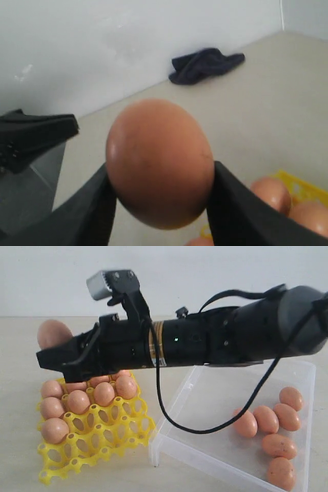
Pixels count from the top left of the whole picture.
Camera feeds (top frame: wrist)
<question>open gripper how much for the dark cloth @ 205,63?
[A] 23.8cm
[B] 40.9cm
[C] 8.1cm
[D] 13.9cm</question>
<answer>C</answer>
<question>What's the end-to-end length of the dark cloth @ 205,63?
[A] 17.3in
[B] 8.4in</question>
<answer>B</answer>
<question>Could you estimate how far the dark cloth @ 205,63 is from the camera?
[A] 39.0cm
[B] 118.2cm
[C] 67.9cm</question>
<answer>C</answer>
